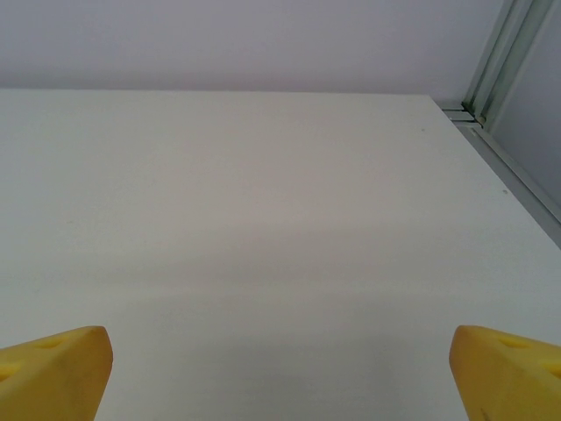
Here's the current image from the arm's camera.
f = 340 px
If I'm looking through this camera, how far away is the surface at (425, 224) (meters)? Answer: Roughly 0.263 m.
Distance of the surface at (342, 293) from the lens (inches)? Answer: 8.4 in.
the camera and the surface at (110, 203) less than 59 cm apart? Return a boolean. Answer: true
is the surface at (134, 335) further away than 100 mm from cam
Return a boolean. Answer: true
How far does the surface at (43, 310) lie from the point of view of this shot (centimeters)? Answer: The depth is 19.3 cm.
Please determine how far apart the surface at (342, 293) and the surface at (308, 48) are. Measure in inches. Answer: approx 12.8 in
